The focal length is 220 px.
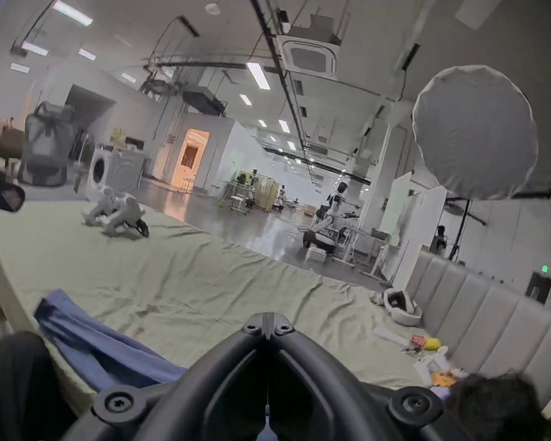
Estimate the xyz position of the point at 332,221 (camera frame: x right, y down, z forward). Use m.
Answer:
(1.194, 0.008, 4.405)

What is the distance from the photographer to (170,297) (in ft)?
1.728

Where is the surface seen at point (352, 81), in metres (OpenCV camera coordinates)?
(2.443, -4.349, 5.606)

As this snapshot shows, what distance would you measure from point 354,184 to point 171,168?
6.716 metres

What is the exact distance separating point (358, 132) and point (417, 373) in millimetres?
8352

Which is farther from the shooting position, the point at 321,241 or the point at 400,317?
the point at 321,241

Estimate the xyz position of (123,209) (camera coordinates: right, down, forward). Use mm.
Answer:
(-656, -54, 783)

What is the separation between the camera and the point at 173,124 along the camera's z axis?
6992 millimetres

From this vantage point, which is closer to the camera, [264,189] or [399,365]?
[399,365]

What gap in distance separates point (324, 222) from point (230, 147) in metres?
4.673

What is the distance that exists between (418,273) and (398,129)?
6212 mm

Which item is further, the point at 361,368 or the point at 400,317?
the point at 400,317

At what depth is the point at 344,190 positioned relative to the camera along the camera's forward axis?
4.401 m

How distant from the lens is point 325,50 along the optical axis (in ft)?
8.635

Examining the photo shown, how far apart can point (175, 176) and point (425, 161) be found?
7798 mm

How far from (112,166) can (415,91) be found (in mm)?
7187

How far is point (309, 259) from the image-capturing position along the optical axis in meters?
3.698

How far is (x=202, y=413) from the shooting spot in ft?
0.139

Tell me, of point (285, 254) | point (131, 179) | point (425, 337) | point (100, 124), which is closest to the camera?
point (425, 337)

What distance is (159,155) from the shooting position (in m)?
6.939

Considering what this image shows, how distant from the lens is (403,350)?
1.948ft

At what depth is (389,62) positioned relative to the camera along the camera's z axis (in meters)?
4.075

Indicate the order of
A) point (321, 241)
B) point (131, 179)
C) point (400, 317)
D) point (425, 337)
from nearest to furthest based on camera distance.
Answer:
point (425, 337) → point (400, 317) → point (131, 179) → point (321, 241)
